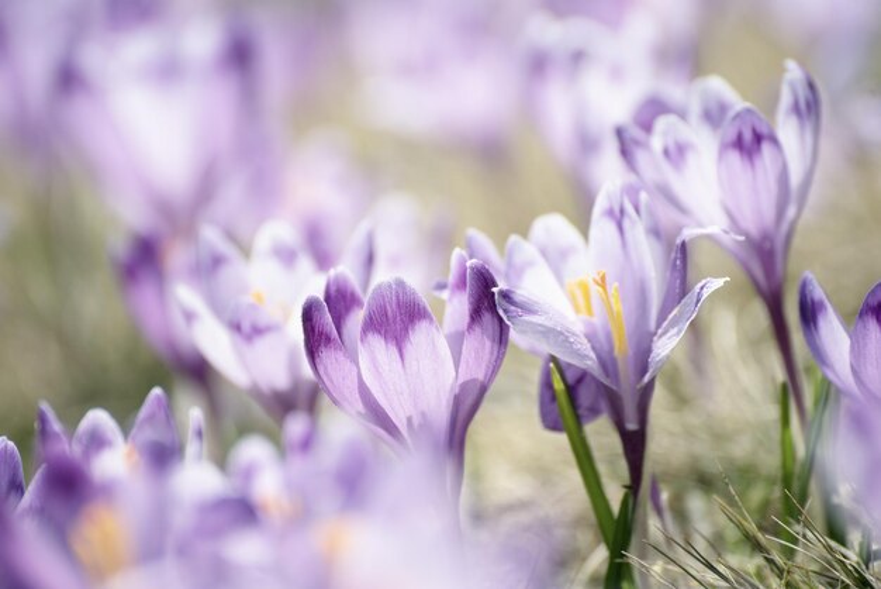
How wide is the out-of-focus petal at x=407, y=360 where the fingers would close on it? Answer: 1.7 centimeters
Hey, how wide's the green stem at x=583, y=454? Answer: 0.3 centimeters
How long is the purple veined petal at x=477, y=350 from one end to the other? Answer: 3.7 centimeters
